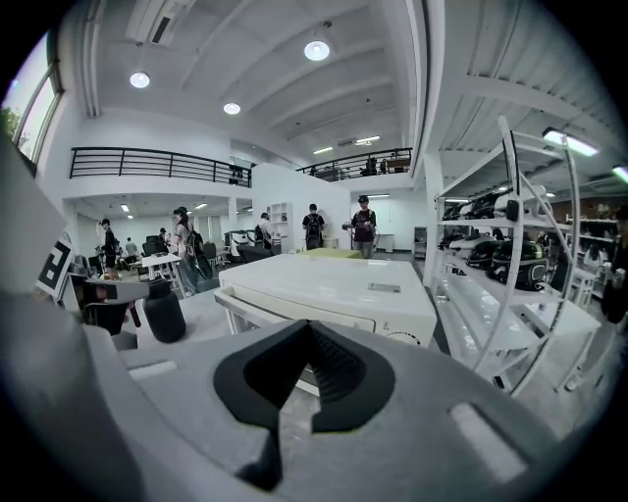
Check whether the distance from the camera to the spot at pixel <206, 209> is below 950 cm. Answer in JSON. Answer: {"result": true}
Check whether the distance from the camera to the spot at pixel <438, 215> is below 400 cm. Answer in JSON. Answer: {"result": true}
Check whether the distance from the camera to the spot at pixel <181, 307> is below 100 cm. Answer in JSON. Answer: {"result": true}
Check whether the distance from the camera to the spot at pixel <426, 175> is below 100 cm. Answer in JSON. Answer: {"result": false}
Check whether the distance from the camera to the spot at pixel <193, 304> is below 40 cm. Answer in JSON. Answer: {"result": false}
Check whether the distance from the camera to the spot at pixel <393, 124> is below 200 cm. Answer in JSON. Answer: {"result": false}
